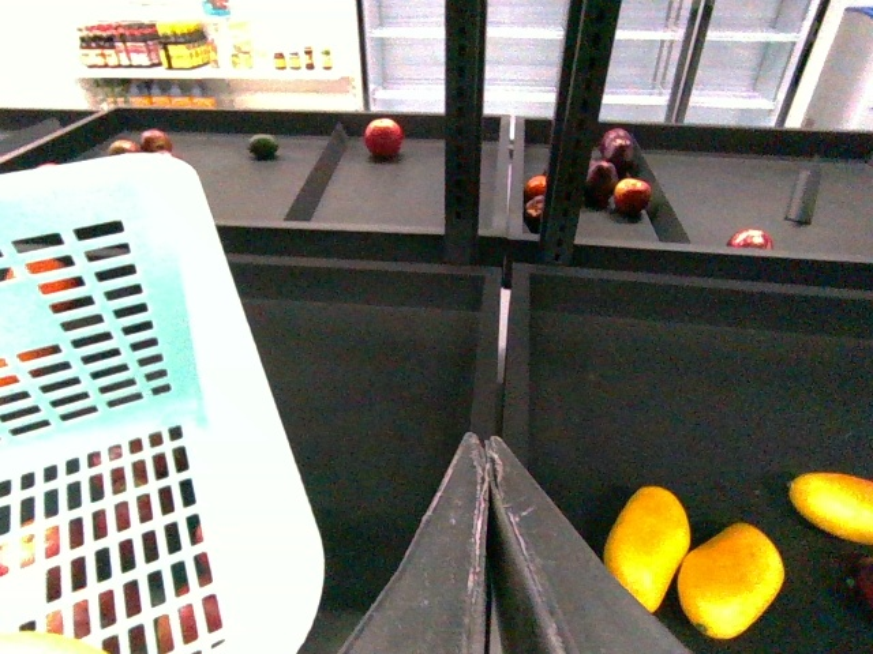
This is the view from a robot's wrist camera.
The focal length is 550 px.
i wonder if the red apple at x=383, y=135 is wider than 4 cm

yes

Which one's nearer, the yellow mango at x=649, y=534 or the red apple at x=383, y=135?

The yellow mango is nearer.

